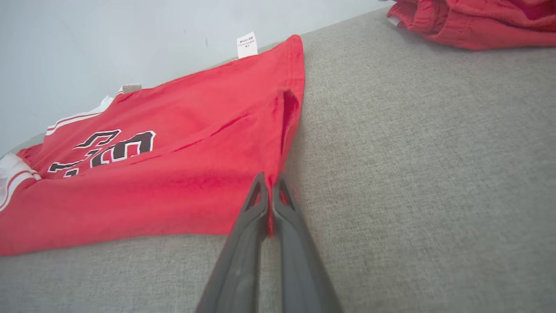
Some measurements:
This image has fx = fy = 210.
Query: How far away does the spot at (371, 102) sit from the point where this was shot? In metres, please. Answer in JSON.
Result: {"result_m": 0.168}
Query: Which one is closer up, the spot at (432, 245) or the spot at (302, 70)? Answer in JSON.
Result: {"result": "spot at (432, 245)"}
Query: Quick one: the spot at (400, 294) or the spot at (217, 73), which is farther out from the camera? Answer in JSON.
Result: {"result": "spot at (217, 73)"}
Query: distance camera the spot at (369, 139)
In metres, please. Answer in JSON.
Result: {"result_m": 0.146}
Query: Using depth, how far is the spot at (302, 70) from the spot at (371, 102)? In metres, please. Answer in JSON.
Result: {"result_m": 0.091}
